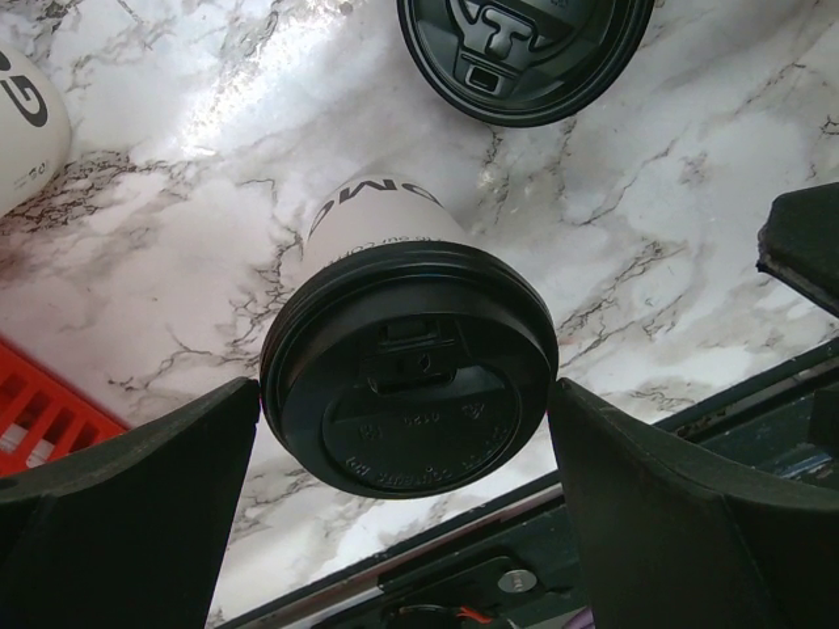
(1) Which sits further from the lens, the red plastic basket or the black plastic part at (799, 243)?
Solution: The red plastic basket.
